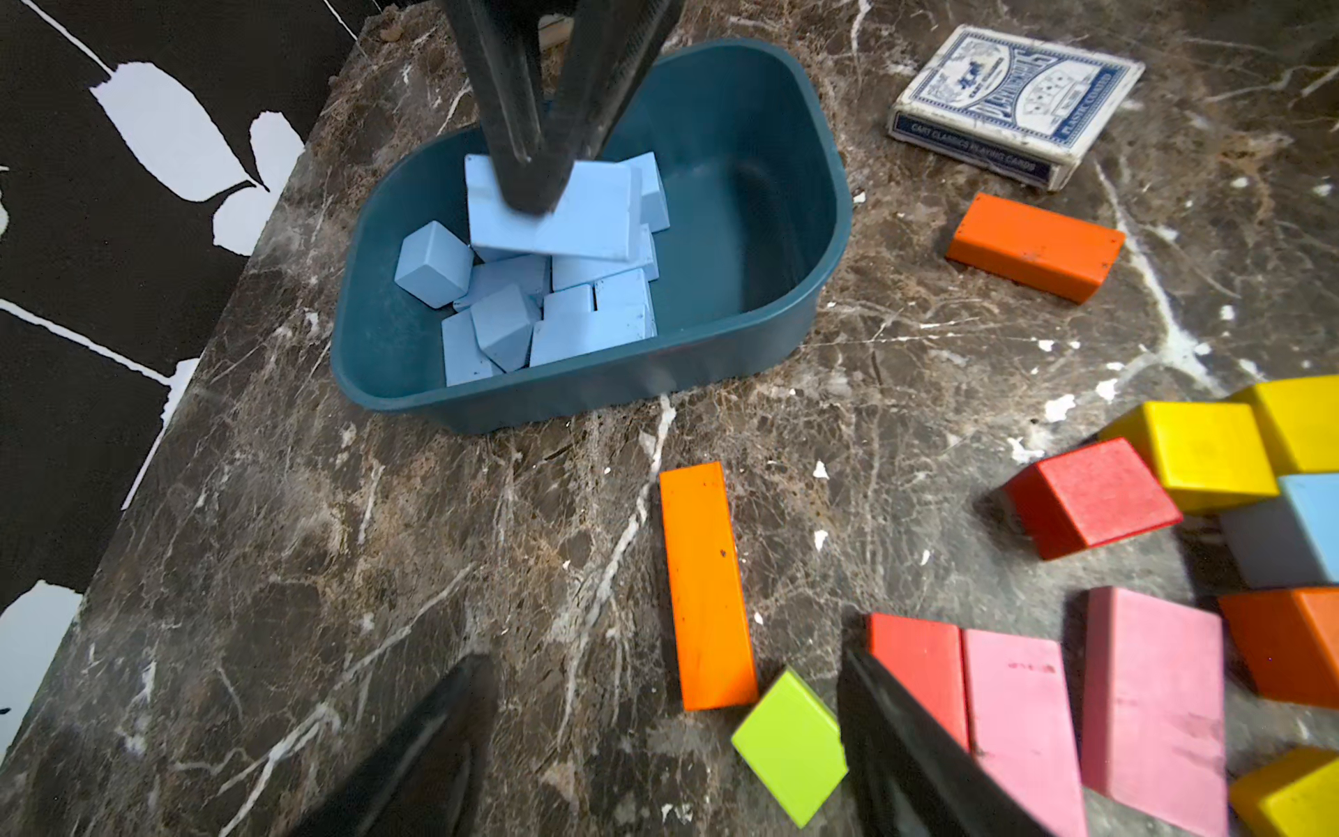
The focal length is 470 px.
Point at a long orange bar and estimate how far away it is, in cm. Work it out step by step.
Position in the image: (708, 589)
Endpoints: (670, 590), (741, 582)
Size in pixels = sqrt((741 - 670)^2 + (590 - 582)^2) = 71 px
Physical size ≈ 3.0 cm
Distance from the camera = focal length * physical size / size in pixels = 470 * 3.0 / 71 = 19.9 cm
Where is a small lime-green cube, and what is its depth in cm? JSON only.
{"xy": [789, 747], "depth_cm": 15.4}
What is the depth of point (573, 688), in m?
0.204
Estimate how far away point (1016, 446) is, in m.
0.196
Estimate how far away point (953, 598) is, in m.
0.182
